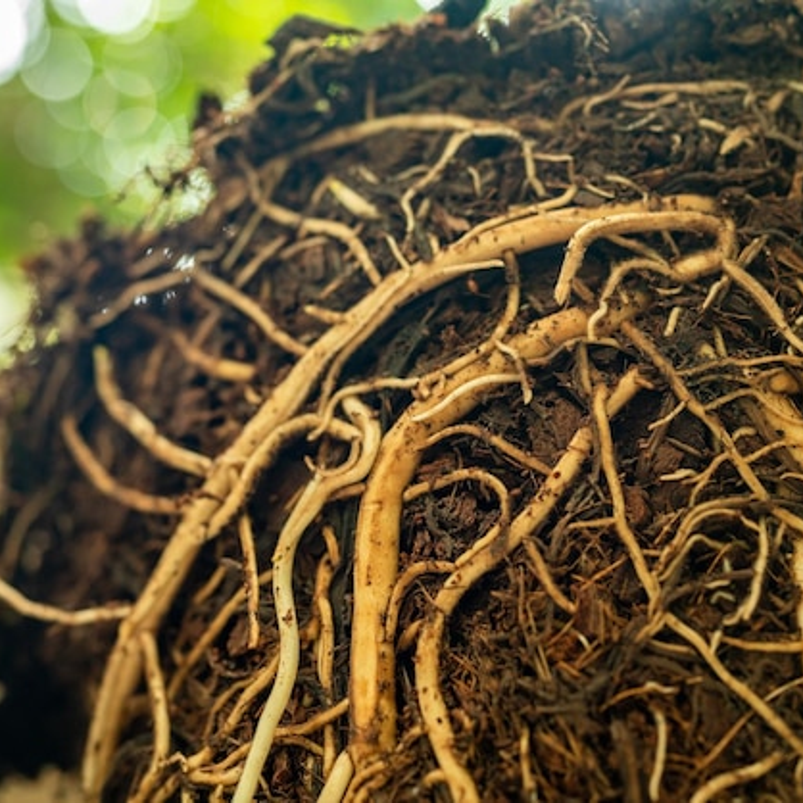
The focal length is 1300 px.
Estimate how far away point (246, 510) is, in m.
0.205
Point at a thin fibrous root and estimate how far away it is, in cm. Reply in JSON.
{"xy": [283, 408], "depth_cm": 20.6}
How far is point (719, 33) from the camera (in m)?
0.214
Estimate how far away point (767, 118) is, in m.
0.208
